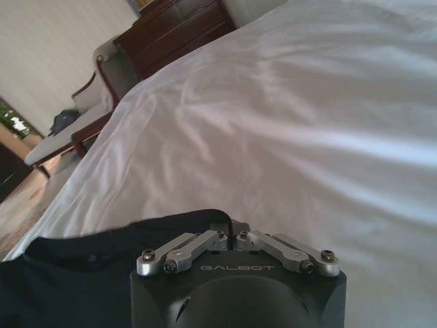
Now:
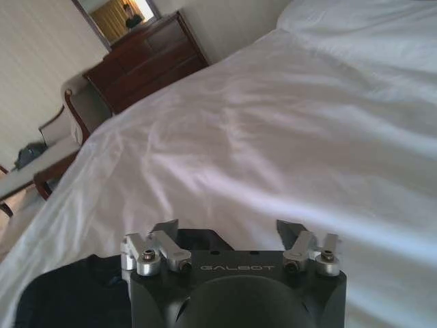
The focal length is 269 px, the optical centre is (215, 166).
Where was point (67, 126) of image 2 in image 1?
[98, 93]
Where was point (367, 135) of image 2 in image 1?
[405, 71]
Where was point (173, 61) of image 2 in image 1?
[202, 27]
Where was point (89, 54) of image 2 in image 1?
[119, 21]
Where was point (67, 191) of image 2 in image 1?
[105, 143]
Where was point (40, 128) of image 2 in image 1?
[73, 96]
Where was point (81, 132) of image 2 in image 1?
[112, 98]
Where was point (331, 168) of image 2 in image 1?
[365, 101]
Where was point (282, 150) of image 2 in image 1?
[316, 90]
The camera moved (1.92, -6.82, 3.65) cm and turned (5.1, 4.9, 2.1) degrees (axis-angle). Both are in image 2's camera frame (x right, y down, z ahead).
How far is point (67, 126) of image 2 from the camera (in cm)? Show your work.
Match in image 1: (98, 93)
Lens distortion: small
Corrected for the turn = (98, 93) rotated by (-5.1, -4.9, -2.1) degrees = (70, 120)
Parallax in y = 120 - 126 = -6 px, too small to triangulate
Depth by eye ≈ 332.1 cm
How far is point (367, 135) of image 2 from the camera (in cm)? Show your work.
Match in image 1: (405, 71)
Lens distortion: small
Corrected for the turn = (405, 71) rotated by (-5.1, -4.9, -2.1) degrees = (365, 95)
Parallax in y = 95 - 135 = -40 px
Pixels from centre = 95 - 166 = -71 px
Depth = (focal length × move down - pixels from centre × move ahead) / parallax = (269 × (-6.82) - (-71) × 3.65) / (-40) = (-1834.58 - (-259.15)) / (-40) = -1575.43 / (-40) = 39.4 cm
